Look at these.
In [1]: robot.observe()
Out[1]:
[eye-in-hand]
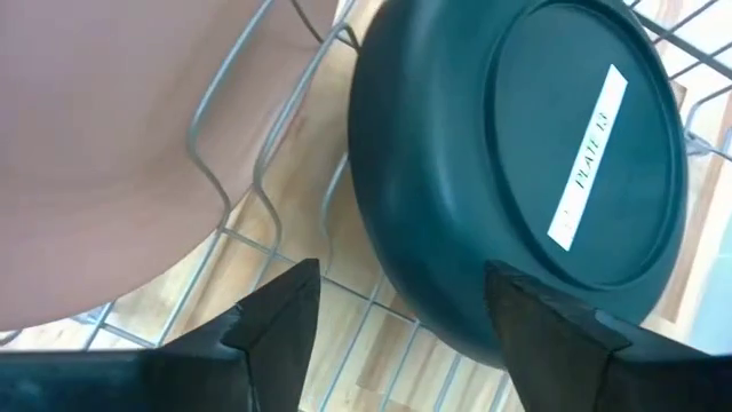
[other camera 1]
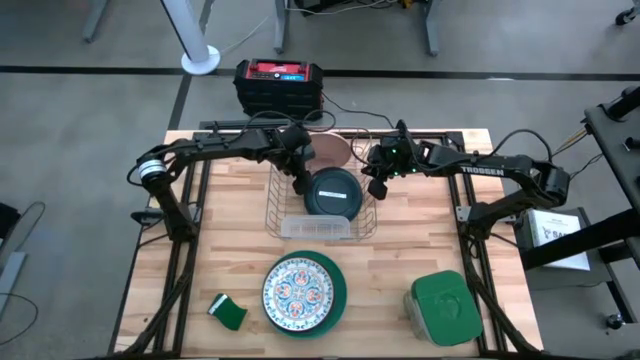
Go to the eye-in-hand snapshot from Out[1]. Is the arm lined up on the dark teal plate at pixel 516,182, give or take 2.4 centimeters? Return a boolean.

false

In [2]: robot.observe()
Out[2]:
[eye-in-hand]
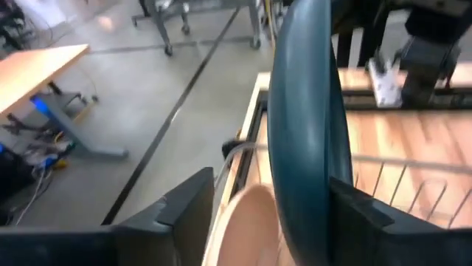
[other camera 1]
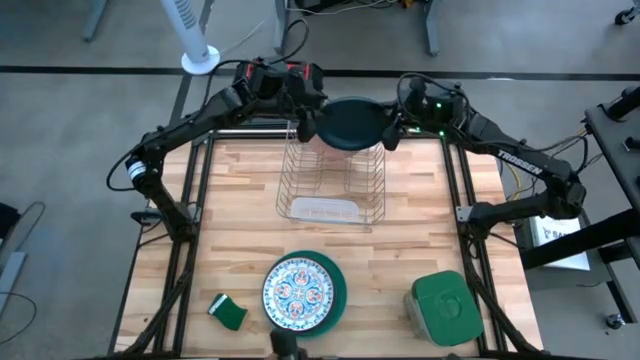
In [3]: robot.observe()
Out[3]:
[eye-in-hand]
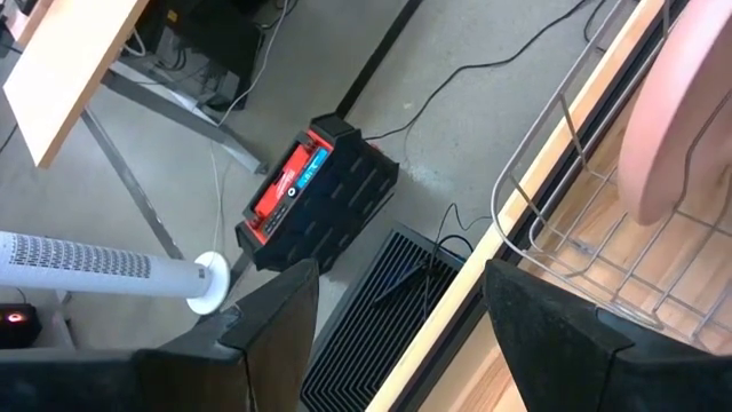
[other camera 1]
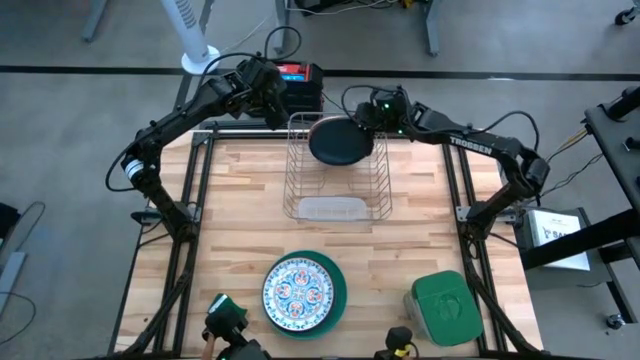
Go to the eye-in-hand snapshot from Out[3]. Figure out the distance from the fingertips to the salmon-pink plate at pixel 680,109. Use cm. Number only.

18.1

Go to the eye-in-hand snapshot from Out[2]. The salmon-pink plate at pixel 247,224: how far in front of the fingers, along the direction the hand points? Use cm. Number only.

17.8

